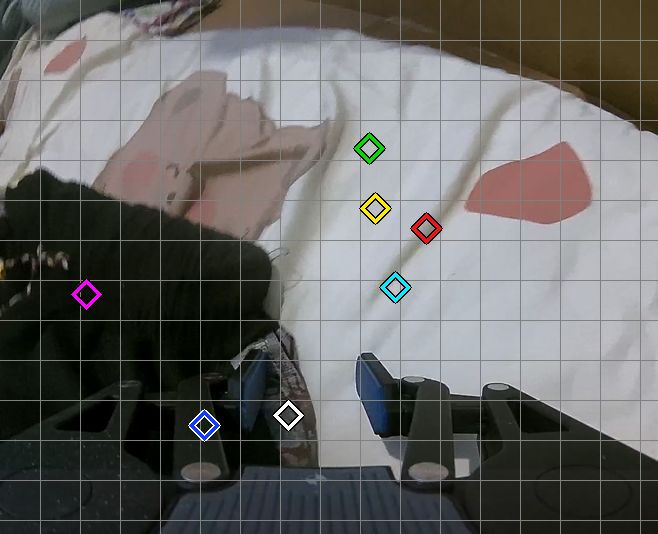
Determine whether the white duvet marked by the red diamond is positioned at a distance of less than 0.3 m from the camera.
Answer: yes
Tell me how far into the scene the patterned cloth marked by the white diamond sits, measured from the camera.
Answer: 0.155 m
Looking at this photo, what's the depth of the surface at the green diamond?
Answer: 0.224 m
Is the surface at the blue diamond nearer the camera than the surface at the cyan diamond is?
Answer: yes
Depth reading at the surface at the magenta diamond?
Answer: 0.153 m
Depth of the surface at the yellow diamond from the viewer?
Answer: 0.204 m
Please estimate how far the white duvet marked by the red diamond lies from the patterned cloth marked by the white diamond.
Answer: 0.112 m
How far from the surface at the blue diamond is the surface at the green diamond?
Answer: 0.191 m
